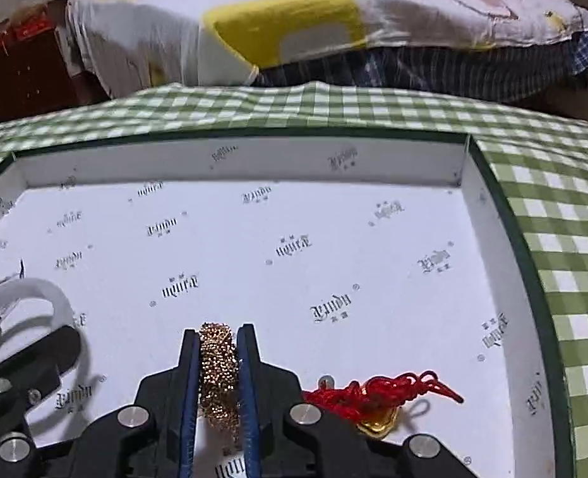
The point at <158, 439> lies at roughly 0.069 m from the camera.
The image puts the point at <450, 386> at a depth of 0.138 m.
The depth of the point at <16, 404> is 0.083 m.
The image puts the point at <498, 94> at a depth of 0.743 m.
